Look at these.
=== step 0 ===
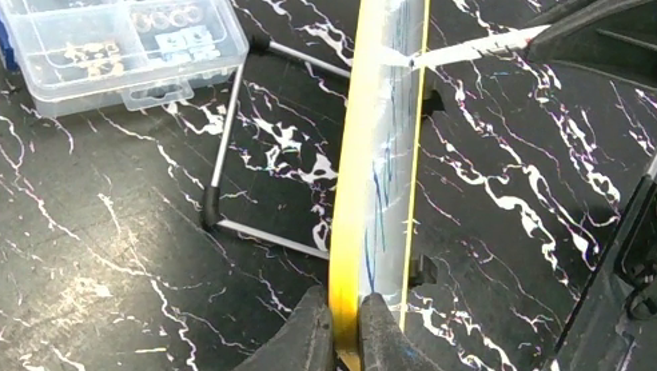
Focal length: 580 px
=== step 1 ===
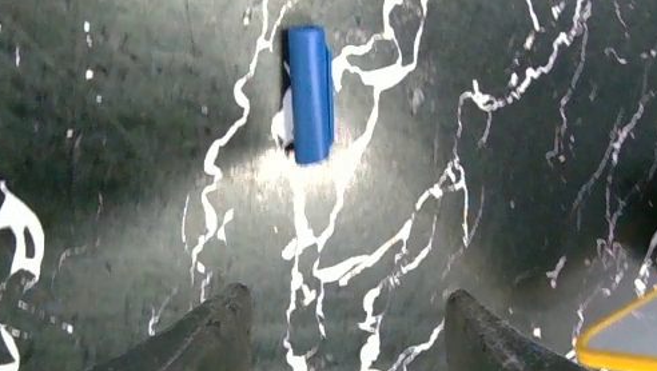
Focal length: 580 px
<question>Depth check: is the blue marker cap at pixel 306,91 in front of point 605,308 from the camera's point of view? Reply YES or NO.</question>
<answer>YES</answer>
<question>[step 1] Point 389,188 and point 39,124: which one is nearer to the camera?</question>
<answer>point 39,124</answer>
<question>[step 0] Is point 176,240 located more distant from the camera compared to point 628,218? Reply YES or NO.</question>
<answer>NO</answer>
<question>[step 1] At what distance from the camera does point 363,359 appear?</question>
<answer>about 24.2cm</answer>
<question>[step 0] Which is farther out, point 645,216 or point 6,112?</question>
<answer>point 645,216</answer>
